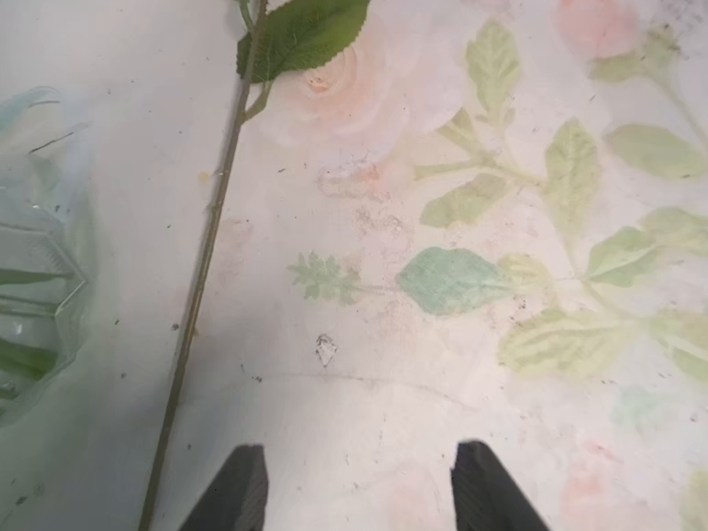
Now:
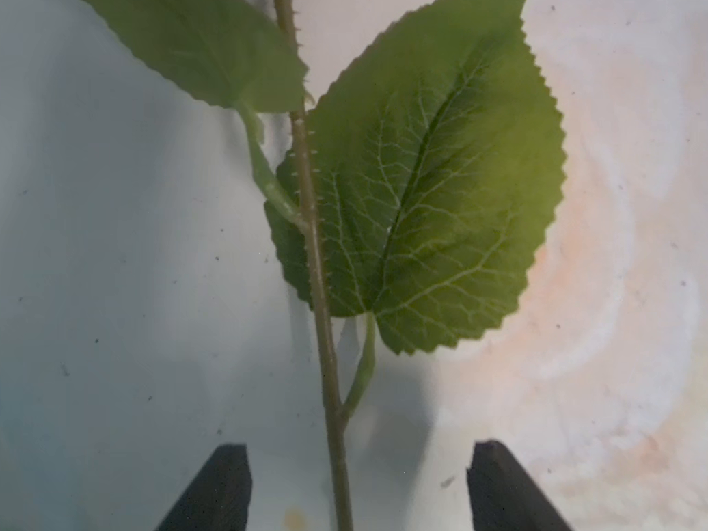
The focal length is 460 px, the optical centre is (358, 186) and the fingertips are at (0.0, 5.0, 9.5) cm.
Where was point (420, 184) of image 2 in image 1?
[308, 41]
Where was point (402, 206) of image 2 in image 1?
[297, 43]
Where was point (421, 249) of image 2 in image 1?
[299, 61]
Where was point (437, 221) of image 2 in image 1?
[309, 53]
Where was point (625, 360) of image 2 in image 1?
[373, 133]
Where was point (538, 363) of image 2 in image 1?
[337, 128]
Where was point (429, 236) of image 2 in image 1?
[304, 57]
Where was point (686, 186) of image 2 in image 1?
[415, 74]
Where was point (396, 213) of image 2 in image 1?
[294, 45]
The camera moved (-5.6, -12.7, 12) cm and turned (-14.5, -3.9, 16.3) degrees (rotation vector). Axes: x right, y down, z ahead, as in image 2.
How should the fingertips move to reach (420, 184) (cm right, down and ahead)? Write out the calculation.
In image 1: (308, 41)
Lens distortion: small, but non-square pixels can throw off triangulation
Depth by eye ≈ 11.2 cm
Right of the camera = (x - centre x) × depth / focal length = (420 - 358) × 11.2 / 460 = 1.5 cm
Down from the camera = (y - centre y) × depth / focal length = (184 - 186) × 11.2 / 460 = 0.0 cm
Offset = (right, down, depth) - fingertips = (1.5, 0.0, 11.2) - (0.0, 5.0, 9.5) = (1.5, -5.0, 1.7) cm
Between the fingers? no
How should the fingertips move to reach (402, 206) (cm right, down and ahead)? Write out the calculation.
In image 1: (297, 43)
Lens distortion: small, but non-square pixels can throw off triangulation
Depth by eye ≈ 11.3 cm
Right of the camera = (x - centre x) × depth / focal length = (402 - 358) × 11.3 / 460 = 1.1 cm
Down from the camera = (y - centre y) × depth / focal length = (206 - 186) × 11.3 / 460 = 0.5 cm
Offset = (right, down, depth) - fingertips = (1.1, 0.5, 11.3) - (0.0, 5.0, 9.5) = (1.1, -4.5, 1.8) cm
Between the fingers? no
